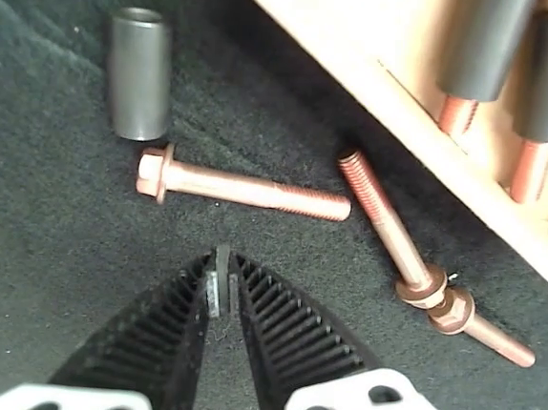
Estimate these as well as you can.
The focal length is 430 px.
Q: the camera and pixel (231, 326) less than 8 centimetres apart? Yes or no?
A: No
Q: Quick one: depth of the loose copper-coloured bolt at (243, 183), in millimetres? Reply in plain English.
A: The loose copper-coloured bolt at (243, 183) is at a depth of 143 millimetres.
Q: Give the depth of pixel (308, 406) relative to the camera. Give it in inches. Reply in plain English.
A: The camera is separated from pixel (308, 406) by 2.9 inches.
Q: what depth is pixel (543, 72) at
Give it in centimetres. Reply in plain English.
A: Along the camera's viewing axis, pixel (543, 72) is 11.9 centimetres out.
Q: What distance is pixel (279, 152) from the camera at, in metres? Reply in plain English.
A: The range from the camera to pixel (279, 152) is 0.145 metres.
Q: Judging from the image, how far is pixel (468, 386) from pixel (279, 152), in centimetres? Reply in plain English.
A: distance from pixel (468, 386) to pixel (279, 152) is roughly 15.0 centimetres
